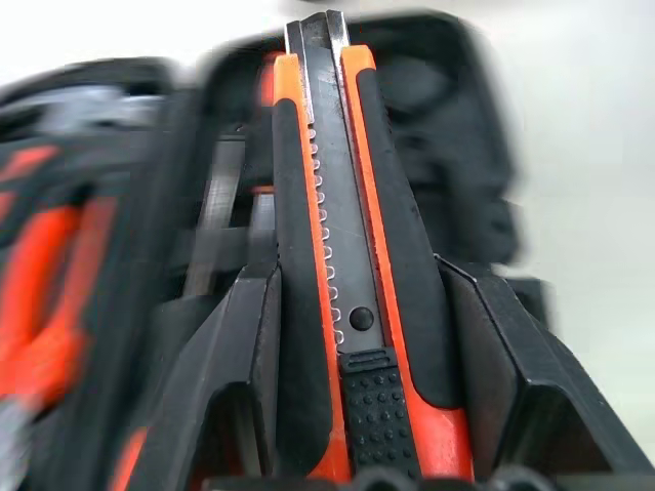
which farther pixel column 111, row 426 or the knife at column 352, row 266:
pixel column 111, row 426
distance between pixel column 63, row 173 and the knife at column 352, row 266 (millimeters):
190
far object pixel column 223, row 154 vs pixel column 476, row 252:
pixel column 223, row 154
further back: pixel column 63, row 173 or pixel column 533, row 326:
pixel column 63, row 173
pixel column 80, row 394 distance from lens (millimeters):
145
